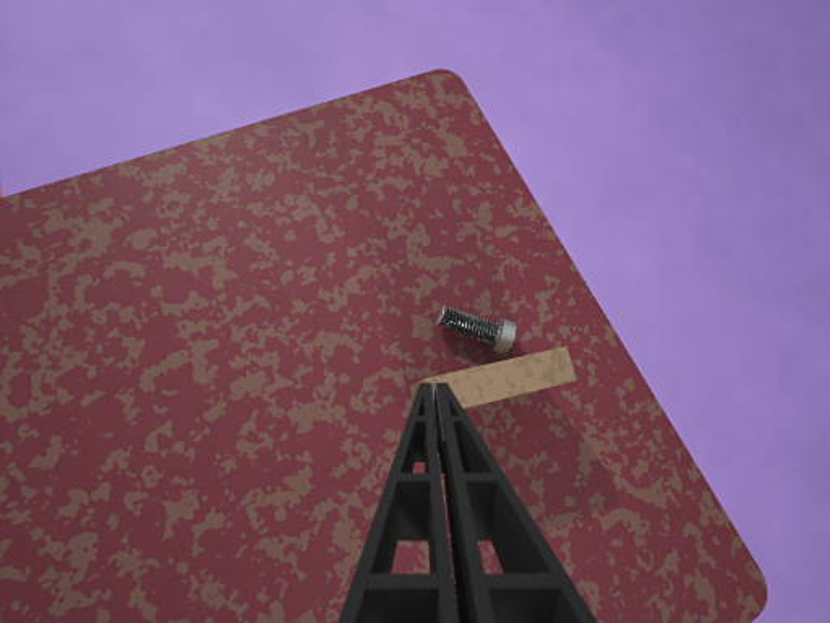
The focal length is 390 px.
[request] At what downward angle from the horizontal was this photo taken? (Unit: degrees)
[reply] roughly 73 deg
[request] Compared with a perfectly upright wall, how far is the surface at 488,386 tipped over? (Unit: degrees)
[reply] roughly 90 deg
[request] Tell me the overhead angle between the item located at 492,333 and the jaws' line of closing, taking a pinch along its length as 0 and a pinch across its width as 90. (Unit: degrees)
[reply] roughly 17 deg
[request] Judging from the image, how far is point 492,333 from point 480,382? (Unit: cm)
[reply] roughly 4.8 centimetres
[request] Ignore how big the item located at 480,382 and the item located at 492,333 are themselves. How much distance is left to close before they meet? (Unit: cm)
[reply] roughly 0.5 centimetres
